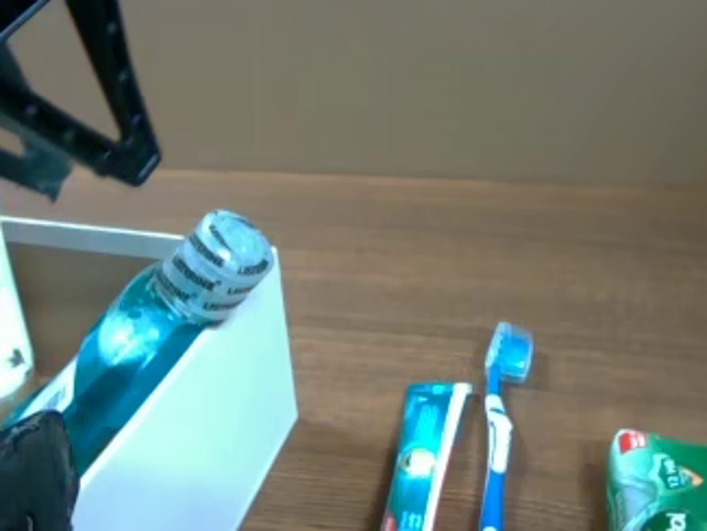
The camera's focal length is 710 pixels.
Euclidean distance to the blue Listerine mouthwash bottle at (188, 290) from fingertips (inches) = 7
